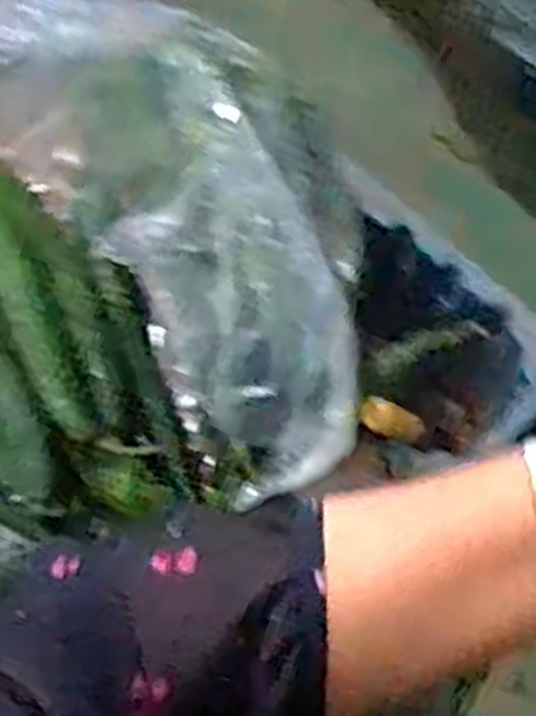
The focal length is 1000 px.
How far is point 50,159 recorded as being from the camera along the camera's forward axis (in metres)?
0.804

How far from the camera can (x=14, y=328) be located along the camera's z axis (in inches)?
31.28

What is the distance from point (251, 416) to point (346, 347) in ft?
0.264

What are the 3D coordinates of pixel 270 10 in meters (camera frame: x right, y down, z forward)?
(0.010, -0.394, 1.289)

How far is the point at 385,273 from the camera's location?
0.824 meters

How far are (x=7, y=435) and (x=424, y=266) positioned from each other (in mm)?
346

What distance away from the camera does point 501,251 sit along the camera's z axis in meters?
1.105

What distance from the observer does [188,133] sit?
2.431 ft

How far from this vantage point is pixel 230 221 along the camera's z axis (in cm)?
71.1

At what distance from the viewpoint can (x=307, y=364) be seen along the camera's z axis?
69.3cm

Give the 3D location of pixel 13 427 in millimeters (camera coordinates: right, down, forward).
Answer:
(-185, 54, 763)

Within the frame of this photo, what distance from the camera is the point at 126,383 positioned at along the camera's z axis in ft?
2.581

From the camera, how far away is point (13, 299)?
0.804m

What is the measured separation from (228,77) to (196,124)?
0.056 m

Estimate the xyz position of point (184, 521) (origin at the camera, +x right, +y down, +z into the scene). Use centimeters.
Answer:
(-5.8, 11.6, 70.4)
